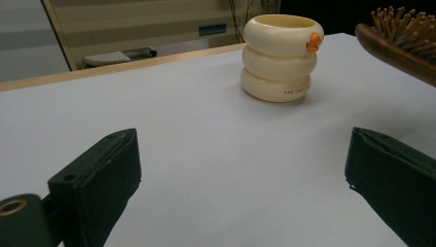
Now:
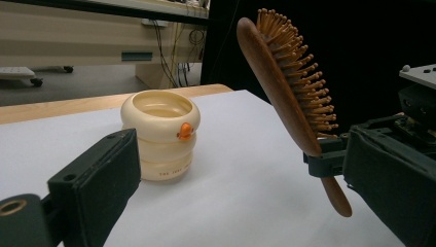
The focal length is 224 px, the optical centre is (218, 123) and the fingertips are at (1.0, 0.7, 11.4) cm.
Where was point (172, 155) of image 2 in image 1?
[297, 72]
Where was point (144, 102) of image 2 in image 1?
[266, 20]
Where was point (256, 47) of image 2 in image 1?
out of view
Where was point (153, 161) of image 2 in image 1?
[277, 78]
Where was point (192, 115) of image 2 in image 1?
[318, 28]
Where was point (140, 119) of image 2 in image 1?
[266, 33]
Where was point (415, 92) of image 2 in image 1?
out of view
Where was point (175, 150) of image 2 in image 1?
[300, 67]
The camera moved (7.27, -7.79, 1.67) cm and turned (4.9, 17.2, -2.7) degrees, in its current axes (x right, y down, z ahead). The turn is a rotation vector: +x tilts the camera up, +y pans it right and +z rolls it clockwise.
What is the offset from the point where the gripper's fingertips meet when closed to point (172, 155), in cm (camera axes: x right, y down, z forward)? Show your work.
Same point in image 1: (297, 72)
Lens distortion: small
Corrected for the turn = (297, 72) rotated by (-4.9, -17.2, 2.7) degrees = (228, 96)
Shift in y = 96 - 155 = -59 px
Pixels from centre = 96 - 123 = -27 px
Depth = (focal length * move down - pixels from centre * move ahead) / shift = (224 * (-7.79) - (-27) * 1.67) / (-59) = (-1744.96 - (-45.09)) / (-59) = -1699.87 / (-59) = 28.8 cm
Right of the camera = (x - centre x) * depth / focal length = (172 - 218) * 28.8 / 224 = -5.9 cm
Down from the camera = (y - centre y) * depth / focal length = (155 - 123) * 28.8 / 224 = 4.1 cm
From the fingertips = (right, down, depth) - fingertips = (-5.9, 4.1, 28.8) - (1.0, 0.7, 11.4) = (-6.9, 3.4, 17.4) cm
Would closing now pinch that exact spot? no
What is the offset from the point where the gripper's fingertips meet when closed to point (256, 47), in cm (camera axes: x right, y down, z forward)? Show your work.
Same point in image 1: out of view, so can't triangulate
Estimated depth: about 15.5 cm
Right of the camera = (x - centre x) * depth / focal length = (256 - 218) * 15.5 / 224 = 2.6 cm
Down from the camera = (y - centre y) * depth / focal length = (47 - 123) * 15.5 / 224 = -5.3 cm
From the fingertips = (right, down, depth) - fingertips = (2.6, -5.3, 15.5) - (1.0, 0.7, 11.4) = (1.6, -6.0, 4.1) cm
Would closing now pinch that exact spot? no
